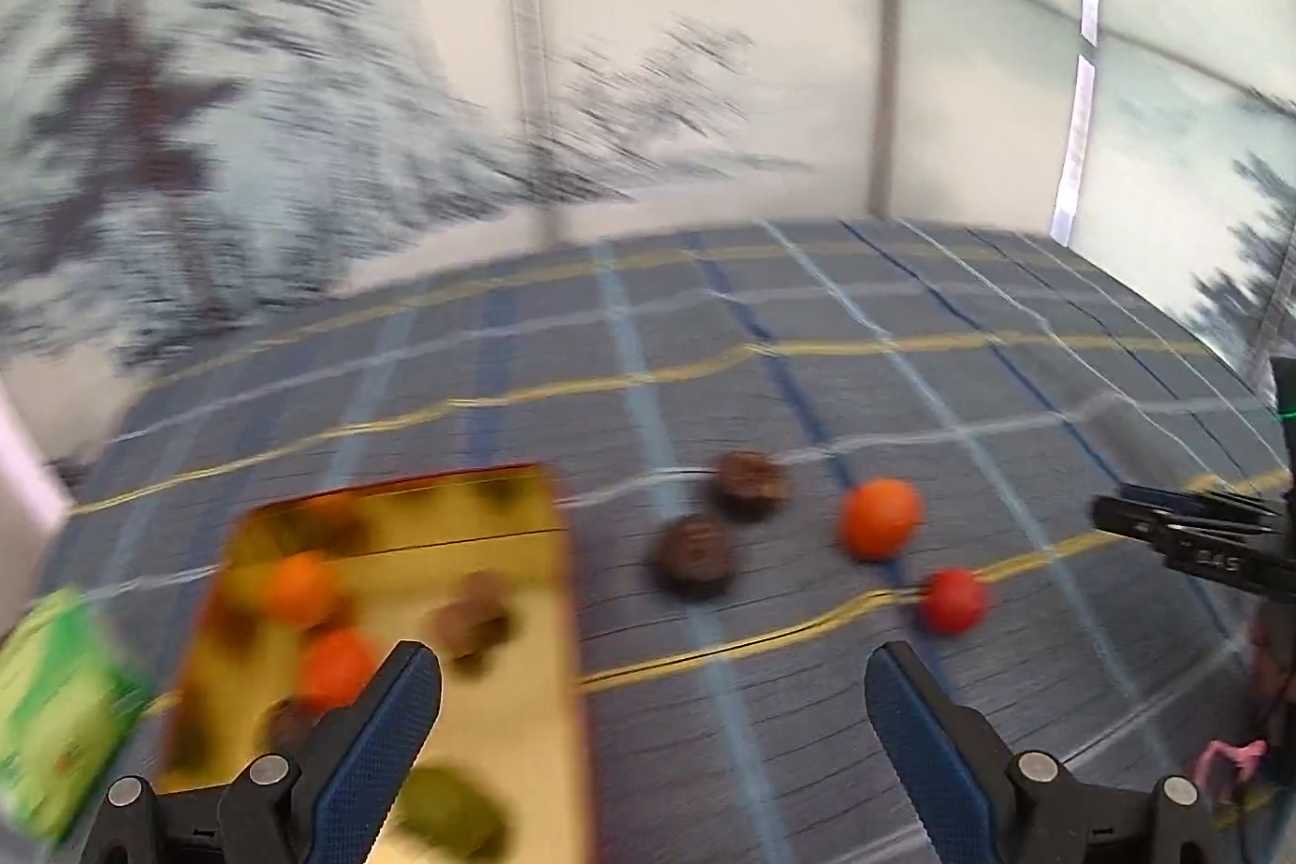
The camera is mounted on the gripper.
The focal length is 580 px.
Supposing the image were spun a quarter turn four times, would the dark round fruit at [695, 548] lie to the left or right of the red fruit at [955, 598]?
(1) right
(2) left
(2)
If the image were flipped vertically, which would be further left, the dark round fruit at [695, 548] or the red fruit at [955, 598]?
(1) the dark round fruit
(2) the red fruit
(1)
